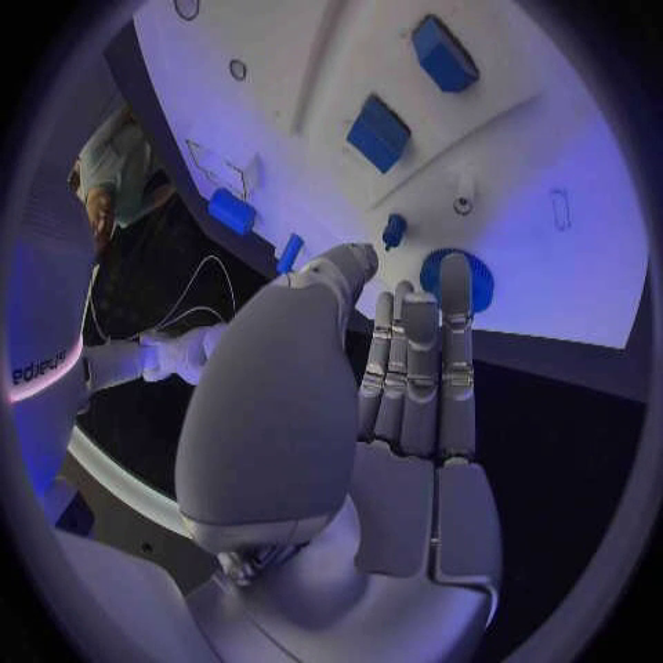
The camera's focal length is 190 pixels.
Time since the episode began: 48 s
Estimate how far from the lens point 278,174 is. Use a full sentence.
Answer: The camera depth at point 278,174 is 5.5 in.
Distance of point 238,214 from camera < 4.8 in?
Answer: nope
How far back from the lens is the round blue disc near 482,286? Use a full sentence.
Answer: Measured from the camera, the round blue disc near 482,286 is 4.4 in away.
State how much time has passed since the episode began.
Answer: 48 seconds have passed since the episode began.
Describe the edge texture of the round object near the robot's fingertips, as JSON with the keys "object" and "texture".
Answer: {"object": "round object near the fingertips", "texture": "ridged"}
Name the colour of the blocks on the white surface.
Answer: Blue.
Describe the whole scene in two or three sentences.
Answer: A grey robotic hand reaches towards a white surface holding several blue parts, including blocks and a round ridged piece. Purple-blue light falls across the surface, and the area below it is dark. A person is partly visible on the left, beyond the robot's body.
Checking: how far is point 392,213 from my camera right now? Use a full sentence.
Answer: The camera is separated from point 392,213 by 4.9 in.
